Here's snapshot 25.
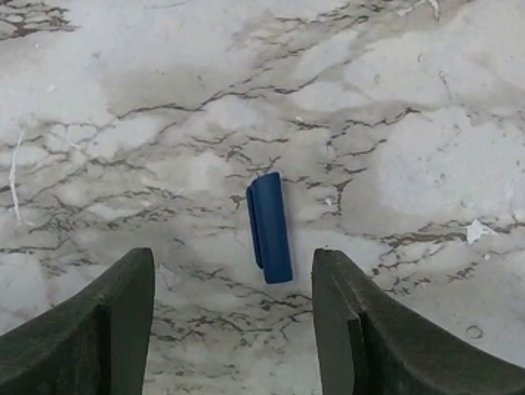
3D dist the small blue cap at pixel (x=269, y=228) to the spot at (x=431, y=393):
16.5 centimetres
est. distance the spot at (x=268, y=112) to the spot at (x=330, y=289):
12.5 centimetres
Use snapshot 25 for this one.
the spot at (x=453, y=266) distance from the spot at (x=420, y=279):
1.3 centimetres
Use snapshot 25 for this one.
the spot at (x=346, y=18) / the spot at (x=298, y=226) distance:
8.5 centimetres
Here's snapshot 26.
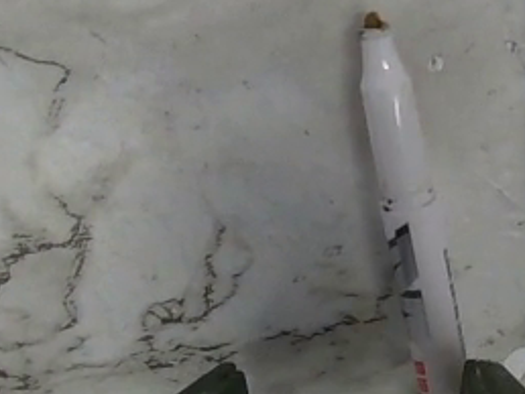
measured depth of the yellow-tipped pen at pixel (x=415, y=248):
13.7 centimetres
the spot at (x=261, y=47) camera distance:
12.9 centimetres
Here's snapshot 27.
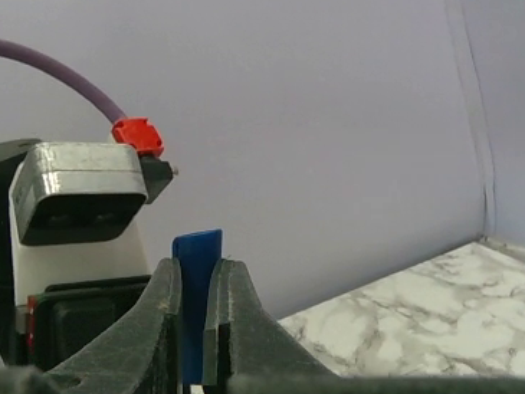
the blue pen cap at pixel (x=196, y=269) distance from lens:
13.3 centimetres
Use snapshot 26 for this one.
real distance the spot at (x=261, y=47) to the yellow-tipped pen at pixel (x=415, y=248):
4.2 centimetres
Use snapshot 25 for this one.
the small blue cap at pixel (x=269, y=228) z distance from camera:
22.2 centimetres
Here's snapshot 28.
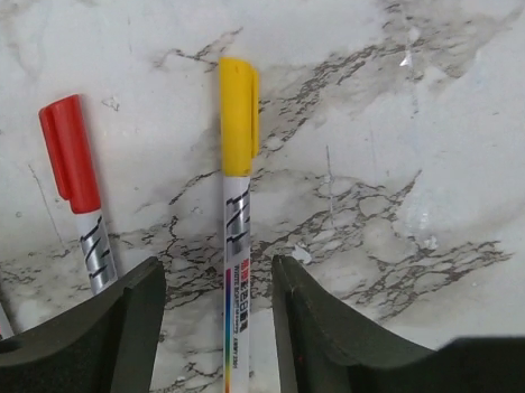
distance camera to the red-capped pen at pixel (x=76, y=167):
15.2 centimetres
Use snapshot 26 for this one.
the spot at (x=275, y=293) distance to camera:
14.9 centimetres
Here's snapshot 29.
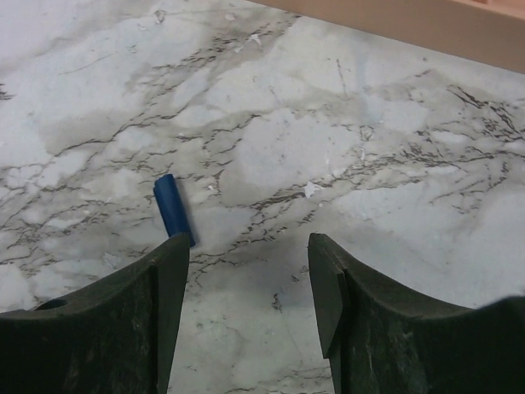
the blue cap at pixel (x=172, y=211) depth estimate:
18.3 centimetres
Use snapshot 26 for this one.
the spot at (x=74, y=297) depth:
15.2 centimetres
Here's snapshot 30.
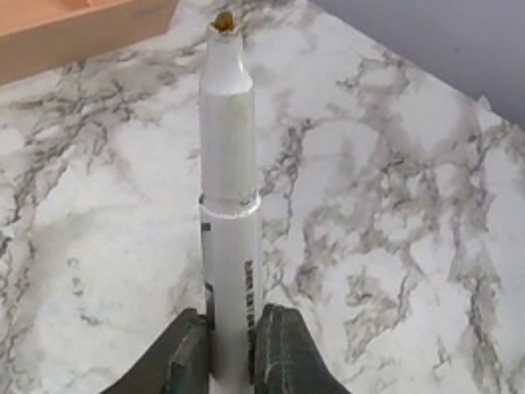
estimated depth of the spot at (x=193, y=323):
13.2 centimetres
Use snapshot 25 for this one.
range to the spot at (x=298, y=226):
23.0 centimetres
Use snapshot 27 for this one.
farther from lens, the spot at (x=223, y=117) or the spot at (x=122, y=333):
the spot at (x=223, y=117)
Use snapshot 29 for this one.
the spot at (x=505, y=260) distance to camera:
17.8 centimetres
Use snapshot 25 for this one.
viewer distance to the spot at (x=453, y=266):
21.8 centimetres
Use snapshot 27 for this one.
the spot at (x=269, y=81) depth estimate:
76.8 centimetres
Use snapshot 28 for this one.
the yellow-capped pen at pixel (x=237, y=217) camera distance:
16.4 centimetres
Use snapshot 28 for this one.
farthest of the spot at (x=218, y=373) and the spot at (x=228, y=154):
the spot at (x=218, y=373)
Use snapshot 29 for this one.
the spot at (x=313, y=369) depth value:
18.5 centimetres
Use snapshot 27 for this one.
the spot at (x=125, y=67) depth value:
69.8 centimetres
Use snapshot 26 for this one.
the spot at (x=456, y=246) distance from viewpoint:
14.3 centimetres
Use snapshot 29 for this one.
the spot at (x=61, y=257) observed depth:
19.7 centimetres
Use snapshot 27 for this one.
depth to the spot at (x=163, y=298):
11.0 centimetres
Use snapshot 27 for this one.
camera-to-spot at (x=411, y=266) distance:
88.8 centimetres
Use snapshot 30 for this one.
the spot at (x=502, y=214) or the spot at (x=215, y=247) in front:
the spot at (x=215, y=247)
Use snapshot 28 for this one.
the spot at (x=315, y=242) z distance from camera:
18.1 centimetres
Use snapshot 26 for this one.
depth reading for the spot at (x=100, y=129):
13.7 centimetres
